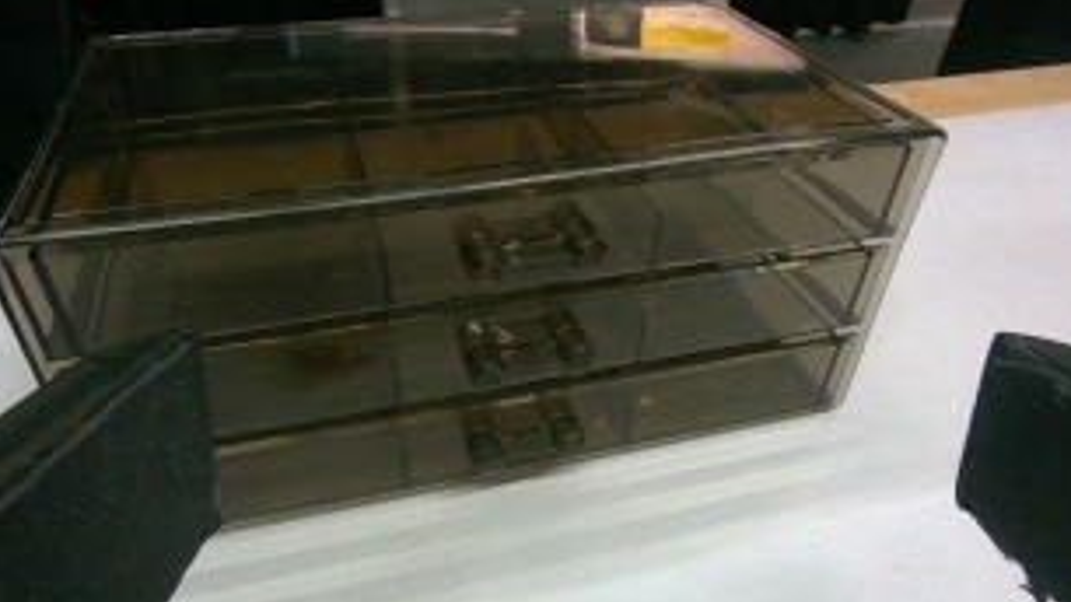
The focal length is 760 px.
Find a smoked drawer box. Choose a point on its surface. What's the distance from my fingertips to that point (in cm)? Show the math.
Where the fingertips would meet: pixel (579, 380), depth: about 11.4 cm
Smoked drawer box: pixel (456, 285), depth: about 19.3 cm
Ahead = object depth - fingertip depth = 19.3 - 11.4 = 7.9 cm
Right of the fingertips: about -2.4 cm
Down from the fingertips: about -1.9 cm
Distance = sqrt(ahead^2 + right^2 + down^2) = sqrt(7.9^2 + (-2.4)^2 + (-1.9)^2) = 8.5 cm
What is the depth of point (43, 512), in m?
0.060
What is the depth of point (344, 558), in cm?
21.9
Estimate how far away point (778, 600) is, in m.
0.211
